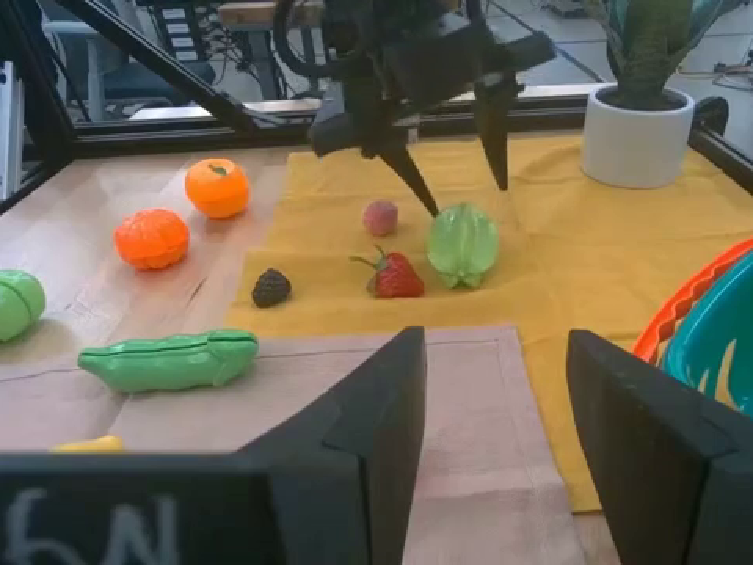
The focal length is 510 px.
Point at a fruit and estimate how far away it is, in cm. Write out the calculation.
Pixel: (461, 247)
Opposite edges: (432, 224), (491, 268)
Span in pixels = sqrt((491 - 432)^2 + (268 - 224)^2) = 74 px
Physical span ≈ 5.5 cm
Distance = focal length * physical span / span in pixels = 510 * 5.5 / 74 = 37.9 cm
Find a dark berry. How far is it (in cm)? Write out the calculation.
Pixel: (270, 287)
Opposite edges: (263, 308), (281, 272)
Span in pixels = sqrt((281 - 263)^2 + (308 - 272)^2) = 40 px
Physical span ≈ 2.8 cm
Distance = focal length * physical span / span in pixels = 510 * 2.8 / 40 = 35.7 cm
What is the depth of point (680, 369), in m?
0.173
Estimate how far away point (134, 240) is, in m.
0.381
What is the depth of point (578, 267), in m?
0.385
